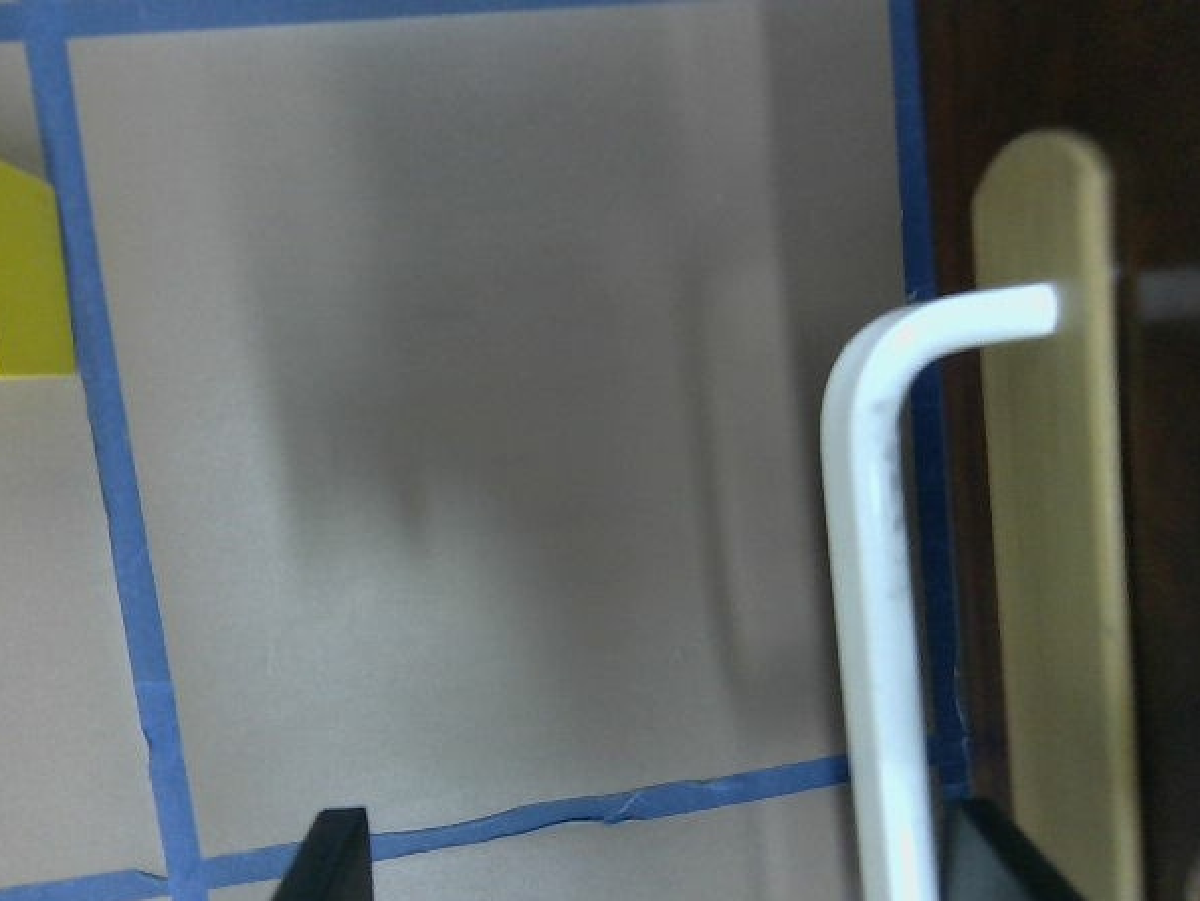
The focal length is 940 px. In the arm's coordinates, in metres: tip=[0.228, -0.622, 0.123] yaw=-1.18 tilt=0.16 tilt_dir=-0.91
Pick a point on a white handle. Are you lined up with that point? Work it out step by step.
White handle: pixel (869, 382)
Spot straight below the gripper: (557, 649)
Error right in the picture ≈ 0.025 m
Error up in the picture ≈ 0.073 m
Picture right, in the arm's axes = (cos(yaw), sin(yaw)) = (cos(-1.18), sin(-1.18)) = (0.381, -0.925)
Picture up, in the arm's axes = (-sin(yaw), cos(yaw)) = (0.925, 0.381)
Move = error right · picture right + error up · picture up = 0.025 · (0.381, -0.925) + 0.073 · (0.925, 0.381) = (0.077, 0.005) m
Goal = tip + move = (0.228, -0.622) + (0.077, 0.005) = (0.305, -0.617) m
Distance to move = √(0.077² + 0.005²) = 0.077 m
Lined up (within 0.02 m)? 0.077 ≥ 0.02, so no
